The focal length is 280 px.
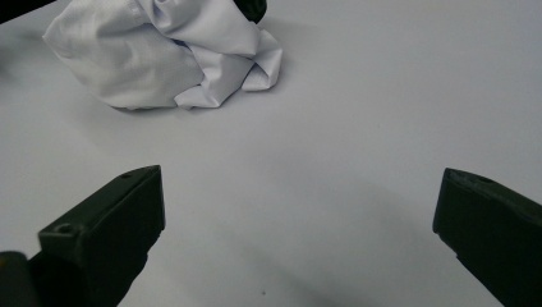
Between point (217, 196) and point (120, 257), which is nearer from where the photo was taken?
point (120, 257)

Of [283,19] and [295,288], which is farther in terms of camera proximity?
[283,19]

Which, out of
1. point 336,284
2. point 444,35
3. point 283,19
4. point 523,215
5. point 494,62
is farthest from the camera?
point 283,19

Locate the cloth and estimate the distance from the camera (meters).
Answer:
(165,54), 0.220 meters

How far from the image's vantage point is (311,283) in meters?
0.14

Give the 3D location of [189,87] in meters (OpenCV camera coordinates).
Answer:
(-0.070, -0.057, 0.240)

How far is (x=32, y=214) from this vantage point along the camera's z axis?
7.70 inches

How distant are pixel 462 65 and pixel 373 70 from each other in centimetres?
7.0

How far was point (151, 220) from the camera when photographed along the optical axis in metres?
0.08

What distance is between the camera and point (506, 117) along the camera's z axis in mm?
188

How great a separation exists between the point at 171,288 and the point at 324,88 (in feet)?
0.60

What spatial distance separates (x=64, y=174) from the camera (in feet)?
0.71

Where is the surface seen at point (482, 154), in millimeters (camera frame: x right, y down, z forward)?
(133, 0, 173)

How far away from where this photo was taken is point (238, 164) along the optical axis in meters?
0.20

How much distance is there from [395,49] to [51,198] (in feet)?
1.01

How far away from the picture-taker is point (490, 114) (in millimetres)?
191

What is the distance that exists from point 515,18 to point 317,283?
0.30 meters

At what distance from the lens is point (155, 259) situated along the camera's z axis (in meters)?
0.16
